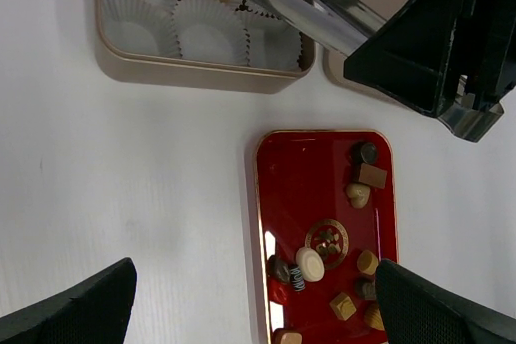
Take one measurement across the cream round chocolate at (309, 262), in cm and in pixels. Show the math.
Real size ≈ 3.8 cm
Opposite edges: (302, 248), (318, 280)
Size in the image = √((318 − 302)² + (280 − 248)²) = 36 px
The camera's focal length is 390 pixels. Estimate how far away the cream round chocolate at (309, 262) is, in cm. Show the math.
Depth = focal length × real size ÷ size in the image = 390 × 3.8 ÷ 36 = 41.2 cm
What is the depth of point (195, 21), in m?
0.355
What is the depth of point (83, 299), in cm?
10.6
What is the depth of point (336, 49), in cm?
27.5
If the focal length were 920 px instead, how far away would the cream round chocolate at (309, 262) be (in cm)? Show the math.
Depth = focal length × real size ÷ size in the image = 920 × 3.8 ÷ 36 = 97.1 cm
